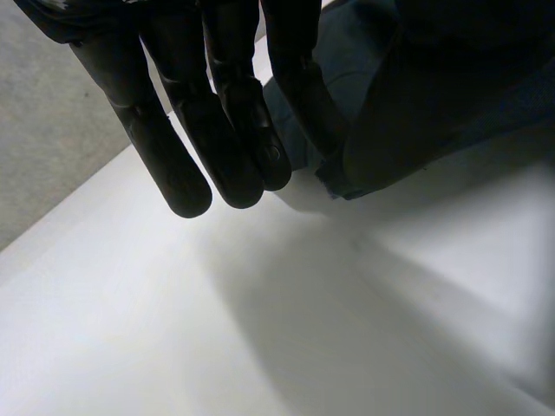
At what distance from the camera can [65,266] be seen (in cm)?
36.7

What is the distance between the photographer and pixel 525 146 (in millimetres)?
175

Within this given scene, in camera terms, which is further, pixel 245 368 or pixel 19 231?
pixel 19 231

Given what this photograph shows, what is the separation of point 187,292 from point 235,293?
4.2cm

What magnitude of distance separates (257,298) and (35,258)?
15.34 inches

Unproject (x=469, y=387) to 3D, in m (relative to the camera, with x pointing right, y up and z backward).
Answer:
(0.067, -0.062, -0.118)

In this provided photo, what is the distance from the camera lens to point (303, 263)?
0.643 feet

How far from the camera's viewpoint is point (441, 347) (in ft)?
0.430

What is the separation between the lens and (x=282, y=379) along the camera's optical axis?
0.154m

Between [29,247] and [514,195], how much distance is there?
580mm

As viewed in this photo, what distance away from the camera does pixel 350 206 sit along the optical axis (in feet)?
0.684

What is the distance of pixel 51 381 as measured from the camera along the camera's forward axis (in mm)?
236

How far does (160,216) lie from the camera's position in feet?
1.082

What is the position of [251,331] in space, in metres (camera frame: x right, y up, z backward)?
(-0.014, -0.064, -0.181)

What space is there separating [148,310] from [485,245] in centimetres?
20.8

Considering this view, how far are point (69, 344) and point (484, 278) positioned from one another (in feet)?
0.923

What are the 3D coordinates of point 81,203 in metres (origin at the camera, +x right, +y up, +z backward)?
(-0.291, 0.011, -0.502)

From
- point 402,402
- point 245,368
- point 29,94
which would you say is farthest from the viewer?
point 29,94

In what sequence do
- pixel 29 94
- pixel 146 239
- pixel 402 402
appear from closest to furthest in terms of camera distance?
pixel 402 402 < pixel 146 239 < pixel 29 94

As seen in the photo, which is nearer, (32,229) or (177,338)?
(177,338)

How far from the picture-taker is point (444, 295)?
0.473 ft

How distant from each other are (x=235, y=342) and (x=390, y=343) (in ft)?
0.266

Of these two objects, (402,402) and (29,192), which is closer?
(402,402)
